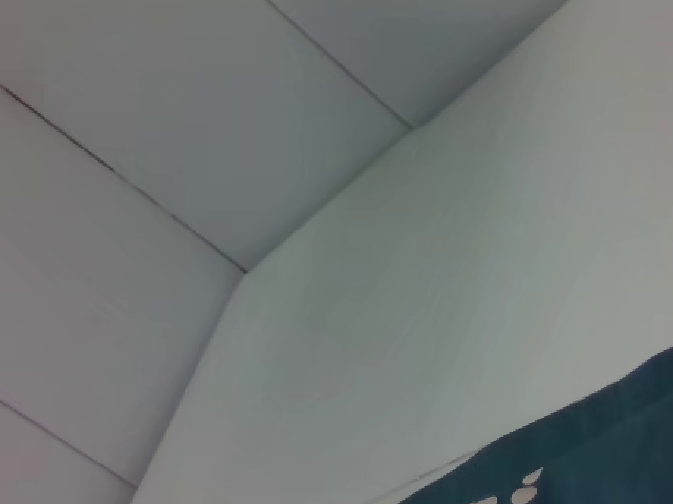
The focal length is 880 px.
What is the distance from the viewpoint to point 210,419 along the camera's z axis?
97.2 centimetres

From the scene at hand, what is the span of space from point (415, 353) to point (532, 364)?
0.149 metres

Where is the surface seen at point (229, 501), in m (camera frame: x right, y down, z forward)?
(-0.093, 0.219, 0.774)

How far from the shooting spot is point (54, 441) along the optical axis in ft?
3.269

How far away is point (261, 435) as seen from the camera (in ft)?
2.670

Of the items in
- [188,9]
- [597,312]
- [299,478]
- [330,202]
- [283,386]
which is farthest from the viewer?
[330,202]

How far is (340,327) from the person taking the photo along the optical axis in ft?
2.717

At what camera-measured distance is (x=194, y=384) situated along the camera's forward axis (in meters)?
1.117

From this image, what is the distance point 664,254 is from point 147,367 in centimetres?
75.6

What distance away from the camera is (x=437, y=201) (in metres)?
0.837

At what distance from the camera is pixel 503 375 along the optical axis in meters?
0.546

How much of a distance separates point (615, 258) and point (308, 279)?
52.0 centimetres

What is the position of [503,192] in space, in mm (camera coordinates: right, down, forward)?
(136, -48, 726)

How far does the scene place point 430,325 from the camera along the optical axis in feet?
2.213

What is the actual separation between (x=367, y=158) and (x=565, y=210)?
48.3cm

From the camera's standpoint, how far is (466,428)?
54.0 centimetres

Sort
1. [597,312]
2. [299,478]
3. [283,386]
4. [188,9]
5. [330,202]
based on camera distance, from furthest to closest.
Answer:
[330,202] → [188,9] → [283,386] → [299,478] → [597,312]

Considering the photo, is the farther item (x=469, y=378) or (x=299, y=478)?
(x=299, y=478)

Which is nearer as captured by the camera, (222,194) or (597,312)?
(597,312)

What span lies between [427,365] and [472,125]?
339mm

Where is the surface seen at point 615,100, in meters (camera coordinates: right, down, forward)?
(0.208, -0.113, 0.670)

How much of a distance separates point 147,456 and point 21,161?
0.401 m

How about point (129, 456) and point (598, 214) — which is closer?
point (598, 214)
